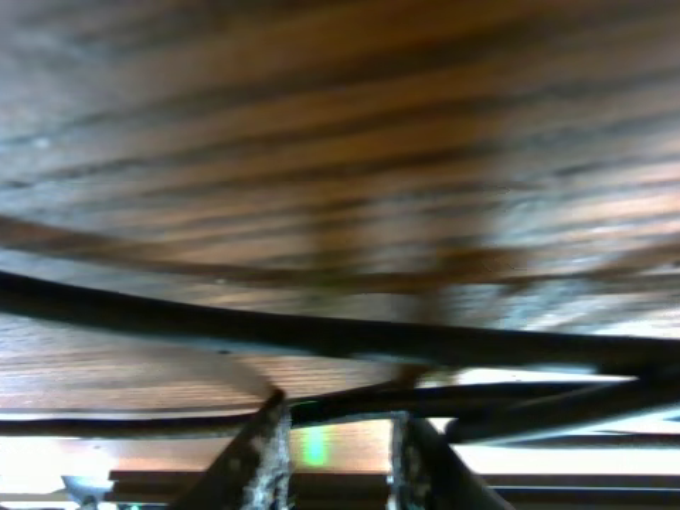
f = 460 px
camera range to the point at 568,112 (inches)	1
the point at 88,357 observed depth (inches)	3
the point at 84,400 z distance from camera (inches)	4
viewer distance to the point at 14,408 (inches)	5
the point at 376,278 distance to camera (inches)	2
